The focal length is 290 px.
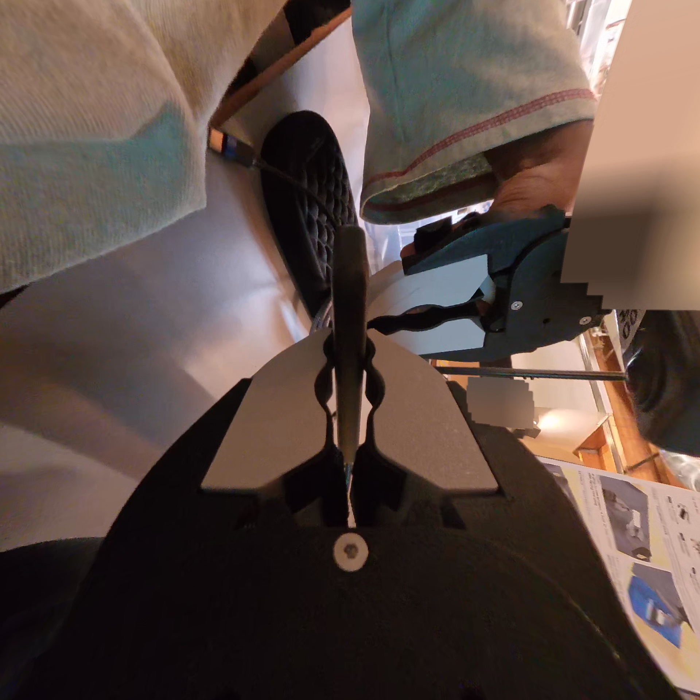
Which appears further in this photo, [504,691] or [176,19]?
[176,19]

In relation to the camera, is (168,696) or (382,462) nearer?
(168,696)

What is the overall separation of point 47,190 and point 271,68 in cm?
17.9

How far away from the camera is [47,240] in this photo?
7.9cm

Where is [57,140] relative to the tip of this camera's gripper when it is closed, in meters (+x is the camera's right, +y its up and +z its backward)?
(-0.068, 0.041, 0.076)

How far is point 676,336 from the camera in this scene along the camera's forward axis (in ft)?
0.31

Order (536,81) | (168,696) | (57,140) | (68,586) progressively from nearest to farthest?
(168,696)
(57,140)
(68,586)
(536,81)

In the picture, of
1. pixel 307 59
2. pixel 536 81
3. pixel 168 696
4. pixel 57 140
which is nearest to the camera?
pixel 168 696

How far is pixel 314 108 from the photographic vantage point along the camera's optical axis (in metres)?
0.25

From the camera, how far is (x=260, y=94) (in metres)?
0.18

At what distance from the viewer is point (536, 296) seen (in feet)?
0.49

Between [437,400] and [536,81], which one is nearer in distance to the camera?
[437,400]

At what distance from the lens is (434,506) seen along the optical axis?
0.06 metres

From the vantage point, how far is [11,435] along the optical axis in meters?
0.09

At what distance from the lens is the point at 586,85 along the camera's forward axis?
14.3 cm

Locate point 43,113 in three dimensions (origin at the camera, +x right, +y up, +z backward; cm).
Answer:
(-6.6, 5.1, -6.3)

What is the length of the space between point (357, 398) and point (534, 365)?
5.73m

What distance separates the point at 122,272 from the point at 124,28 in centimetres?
7.1

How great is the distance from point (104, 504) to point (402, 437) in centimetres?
11.6

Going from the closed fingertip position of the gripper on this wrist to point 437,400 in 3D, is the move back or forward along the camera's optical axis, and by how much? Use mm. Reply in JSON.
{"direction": "back", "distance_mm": 57}

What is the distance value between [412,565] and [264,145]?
0.710ft

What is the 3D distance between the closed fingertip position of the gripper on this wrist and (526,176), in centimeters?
12.5

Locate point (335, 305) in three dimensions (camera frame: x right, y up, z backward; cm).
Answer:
(-0.5, 1.4, -9.3)

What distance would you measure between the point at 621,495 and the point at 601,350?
4.68 m

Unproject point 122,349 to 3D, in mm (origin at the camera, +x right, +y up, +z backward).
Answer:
(-88, 0, -114)

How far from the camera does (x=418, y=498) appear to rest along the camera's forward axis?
6.6 cm

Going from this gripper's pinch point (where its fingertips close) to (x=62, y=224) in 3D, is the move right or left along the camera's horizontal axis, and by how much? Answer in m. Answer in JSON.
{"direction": "left", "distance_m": 0.078}
